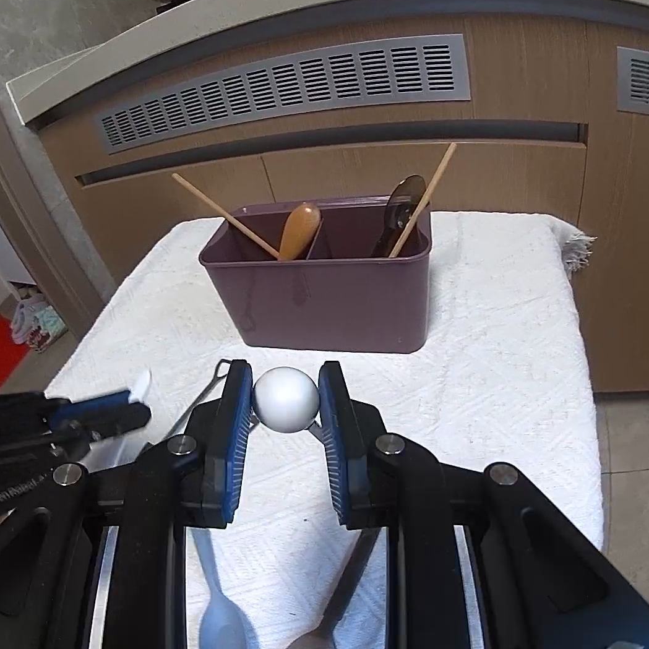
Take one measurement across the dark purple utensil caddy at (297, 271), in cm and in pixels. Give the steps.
Actual span ~ 17.5 cm
Endpoints: (206, 269), (427, 276)
Apparent span = sqrt((427 - 206)**2 + (276 - 269)**2) = 221 px
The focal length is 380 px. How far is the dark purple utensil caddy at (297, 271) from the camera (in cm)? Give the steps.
Depth = focal length * actual span / apparent span = 380 * 17.5 / 221 = 30.1 cm
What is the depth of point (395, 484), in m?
0.068
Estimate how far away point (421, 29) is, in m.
0.335
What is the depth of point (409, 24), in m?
0.336
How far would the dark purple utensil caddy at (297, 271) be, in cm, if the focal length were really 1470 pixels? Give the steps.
Depth = focal length * actual span / apparent span = 1470 * 17.5 / 221 = 116.4 cm
